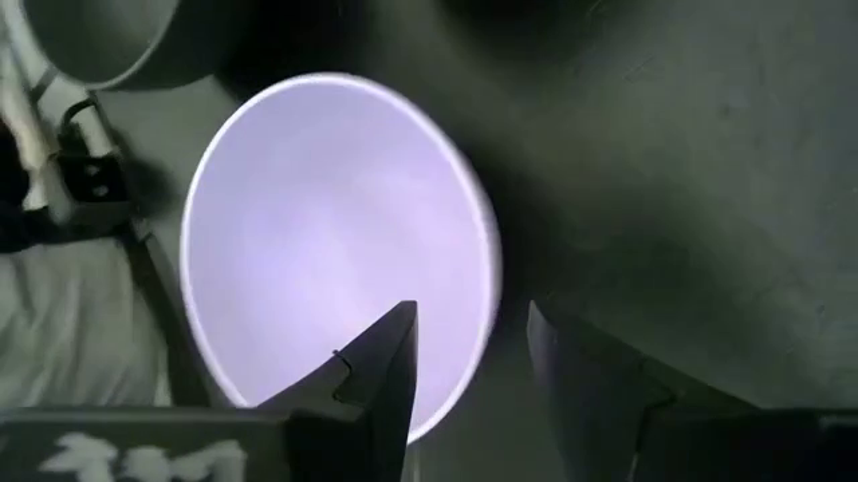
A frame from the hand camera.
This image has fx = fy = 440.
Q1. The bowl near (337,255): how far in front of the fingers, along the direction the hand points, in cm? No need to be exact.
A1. 12 cm

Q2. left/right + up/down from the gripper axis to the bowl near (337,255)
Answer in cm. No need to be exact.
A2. left: 6 cm / down: 3 cm

